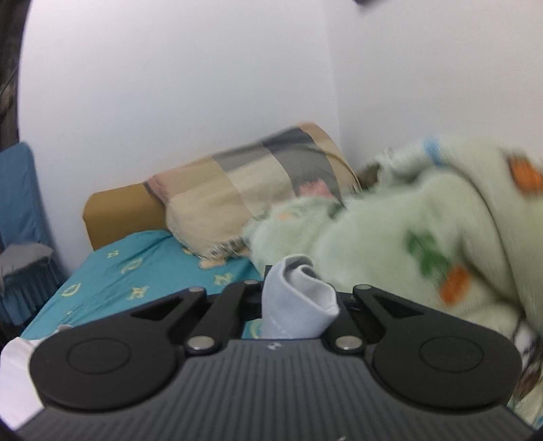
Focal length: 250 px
Depth to the spot at (319, 385), please.
1) 7.2 centimetres 2) 2.5 centimetres 3) 4.2 centimetres

3

how far away is the spot at (161, 256) from the camera in this shot
1) 68.3 centimetres 2) 46.4 centimetres

1

How far into the scene is the spot at (172, 83), counting from the camera?
1) 148.8 centimetres 2) 251.7 centimetres 3) 88.0 centimetres

3

I want to know how far the spot at (319, 385) is from the spot at (449, 391).
1) 2.9 centimetres 2) 4.7 centimetres

1

Along the viewing direction, how far away is the spot at (388, 337)?
1) 5.5 centimetres 2) 11.2 centimetres

1

does the spot at (85, 152) exceed 70 centimetres in distance from the camera
1) Yes 2) No

1

For the spot at (313, 111) and the spot at (449, 391), whose distance to the camera is larger?
1) the spot at (449, 391) 2) the spot at (313, 111)

2

